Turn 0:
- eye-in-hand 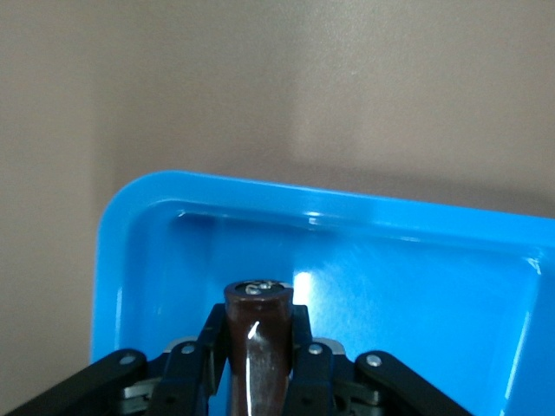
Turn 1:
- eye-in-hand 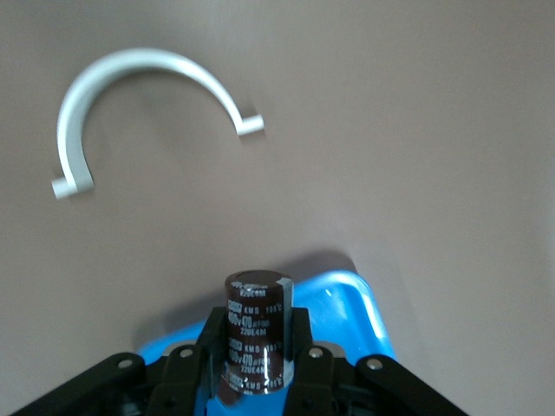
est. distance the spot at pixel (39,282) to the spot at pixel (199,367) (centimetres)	33
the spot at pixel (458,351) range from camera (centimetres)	41
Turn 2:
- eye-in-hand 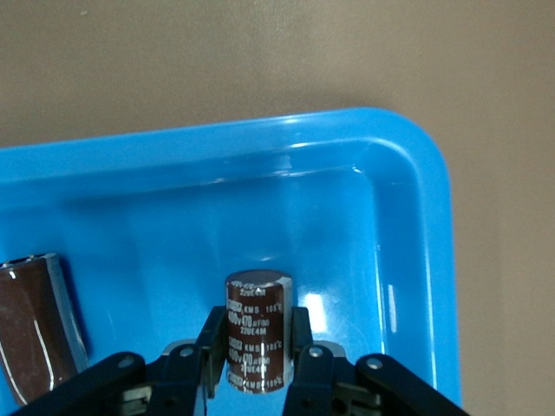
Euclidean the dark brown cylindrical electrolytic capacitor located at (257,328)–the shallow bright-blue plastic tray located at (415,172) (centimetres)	9
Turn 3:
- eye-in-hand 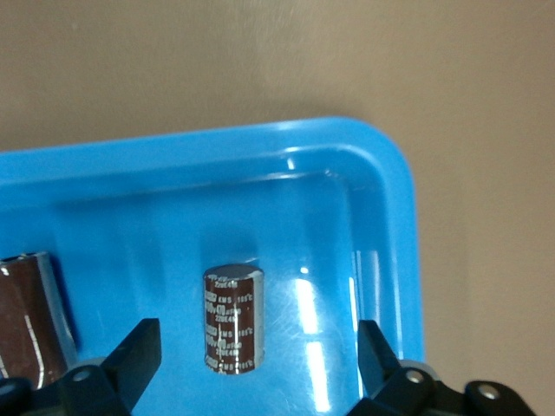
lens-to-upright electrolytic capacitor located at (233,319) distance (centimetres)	15
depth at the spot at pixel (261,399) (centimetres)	19
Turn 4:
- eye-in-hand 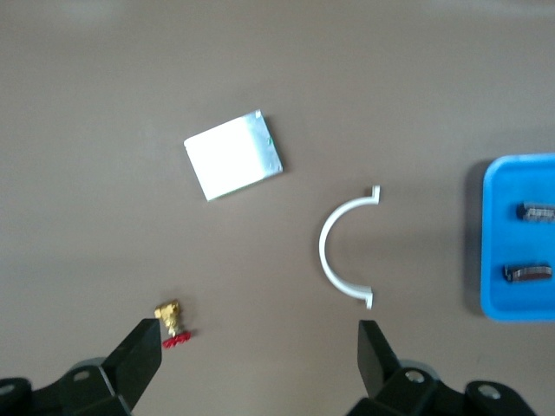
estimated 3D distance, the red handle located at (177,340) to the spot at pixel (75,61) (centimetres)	50
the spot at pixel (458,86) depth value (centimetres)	53
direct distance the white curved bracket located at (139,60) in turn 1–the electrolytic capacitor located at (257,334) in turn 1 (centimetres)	25
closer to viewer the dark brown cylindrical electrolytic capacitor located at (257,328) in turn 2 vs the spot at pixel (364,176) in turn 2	dark brown cylindrical electrolytic capacitor located at (257,328) in turn 2
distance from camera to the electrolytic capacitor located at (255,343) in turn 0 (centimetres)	13
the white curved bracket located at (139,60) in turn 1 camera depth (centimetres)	28
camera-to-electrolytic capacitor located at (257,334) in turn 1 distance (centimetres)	14
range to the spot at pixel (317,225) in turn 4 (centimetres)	57
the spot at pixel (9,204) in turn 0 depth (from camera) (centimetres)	18
